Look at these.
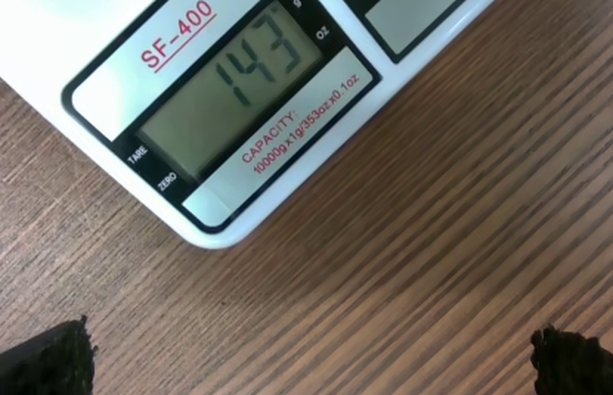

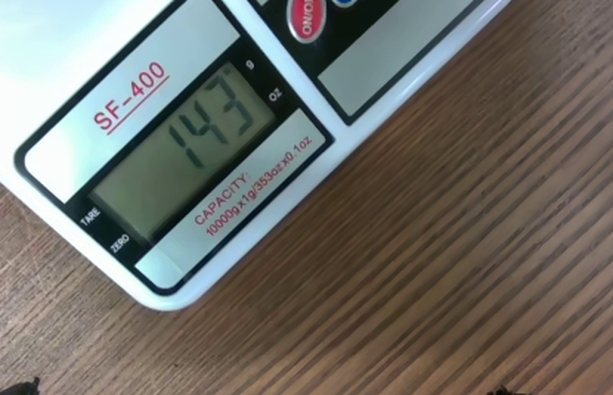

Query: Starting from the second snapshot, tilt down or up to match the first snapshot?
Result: down
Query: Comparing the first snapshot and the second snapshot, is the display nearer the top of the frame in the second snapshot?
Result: no
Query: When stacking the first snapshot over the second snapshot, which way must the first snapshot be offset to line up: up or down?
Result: down
